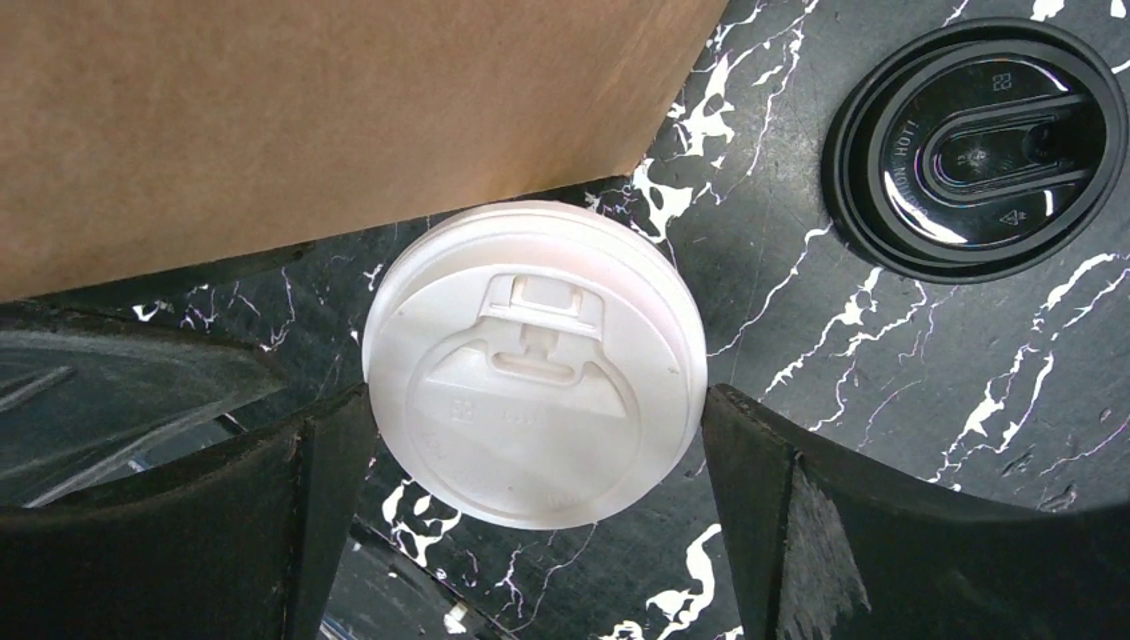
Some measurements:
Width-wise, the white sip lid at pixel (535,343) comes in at 83 mm.
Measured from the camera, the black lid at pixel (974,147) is 191 mm away.
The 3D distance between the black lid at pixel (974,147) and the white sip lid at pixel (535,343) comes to 166 mm.
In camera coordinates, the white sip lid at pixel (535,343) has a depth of 137 mm.
